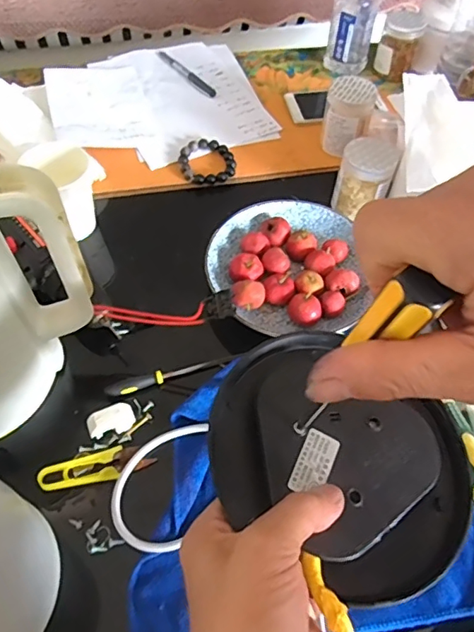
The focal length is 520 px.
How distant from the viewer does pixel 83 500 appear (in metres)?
0.424

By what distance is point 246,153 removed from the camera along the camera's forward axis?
655 mm

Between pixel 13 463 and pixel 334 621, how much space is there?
347 millimetres

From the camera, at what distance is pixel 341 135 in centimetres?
63.3

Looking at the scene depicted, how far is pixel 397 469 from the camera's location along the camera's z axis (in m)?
0.314

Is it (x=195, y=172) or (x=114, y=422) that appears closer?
(x=114, y=422)

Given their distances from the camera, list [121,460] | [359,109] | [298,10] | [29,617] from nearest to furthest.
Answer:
[29,617]
[121,460]
[359,109]
[298,10]

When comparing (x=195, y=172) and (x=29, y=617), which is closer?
(x=29, y=617)

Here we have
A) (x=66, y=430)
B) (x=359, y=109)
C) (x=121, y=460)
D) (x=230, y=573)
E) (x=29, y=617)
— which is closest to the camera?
(x=230, y=573)

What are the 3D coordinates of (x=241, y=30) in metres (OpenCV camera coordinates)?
(0.010, -0.689, 1.222)

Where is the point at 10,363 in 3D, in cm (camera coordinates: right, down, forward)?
(-18.4, 3.8, 42.5)

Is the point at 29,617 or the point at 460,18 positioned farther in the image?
the point at 460,18

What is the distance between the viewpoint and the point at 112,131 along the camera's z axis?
65.4 cm

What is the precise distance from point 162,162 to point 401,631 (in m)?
0.532

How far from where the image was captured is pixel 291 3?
1191mm

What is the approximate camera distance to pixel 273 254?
1.739ft

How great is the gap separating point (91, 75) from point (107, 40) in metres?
0.571

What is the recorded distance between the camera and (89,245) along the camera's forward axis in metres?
0.598

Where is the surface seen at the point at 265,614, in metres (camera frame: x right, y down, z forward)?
(0.012, 0.127, 0.226)

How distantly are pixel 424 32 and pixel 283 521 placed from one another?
28.17 inches

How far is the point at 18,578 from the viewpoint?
1.059 ft

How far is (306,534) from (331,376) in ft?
0.393

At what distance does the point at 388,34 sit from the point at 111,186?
0.450 meters
